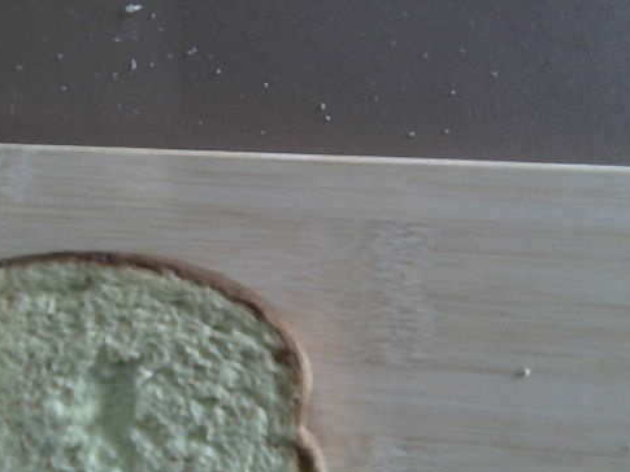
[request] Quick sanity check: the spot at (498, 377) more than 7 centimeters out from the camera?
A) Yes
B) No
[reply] A)
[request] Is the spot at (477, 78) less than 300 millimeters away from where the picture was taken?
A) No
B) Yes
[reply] B)
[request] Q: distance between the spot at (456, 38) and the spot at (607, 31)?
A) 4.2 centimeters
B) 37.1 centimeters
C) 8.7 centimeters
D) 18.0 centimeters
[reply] A)
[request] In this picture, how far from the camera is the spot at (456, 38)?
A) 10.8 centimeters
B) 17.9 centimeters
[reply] B)
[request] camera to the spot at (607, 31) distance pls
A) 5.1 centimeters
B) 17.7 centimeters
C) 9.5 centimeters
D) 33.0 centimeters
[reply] B)
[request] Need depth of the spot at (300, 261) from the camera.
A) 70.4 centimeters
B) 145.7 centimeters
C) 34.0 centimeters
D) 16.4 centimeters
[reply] D)
